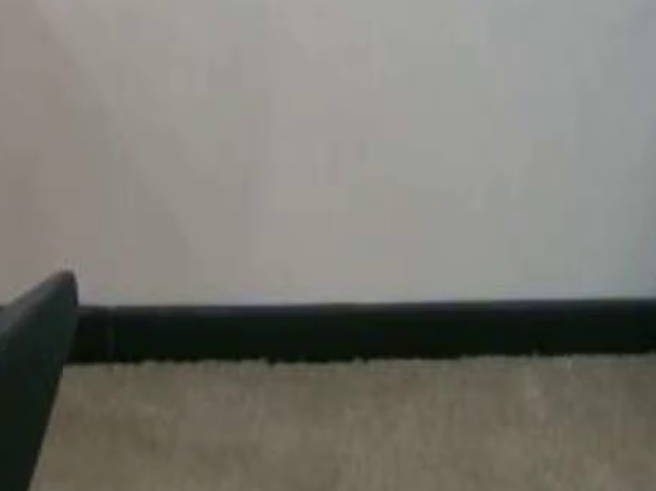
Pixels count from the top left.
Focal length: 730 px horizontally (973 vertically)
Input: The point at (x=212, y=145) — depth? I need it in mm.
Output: 706 mm
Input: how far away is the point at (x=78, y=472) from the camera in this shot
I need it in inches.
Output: 26.6 in
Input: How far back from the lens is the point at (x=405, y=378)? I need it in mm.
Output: 773 mm
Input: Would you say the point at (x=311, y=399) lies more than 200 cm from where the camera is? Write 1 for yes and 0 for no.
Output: 0
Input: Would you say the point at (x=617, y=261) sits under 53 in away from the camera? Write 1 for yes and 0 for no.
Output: 1
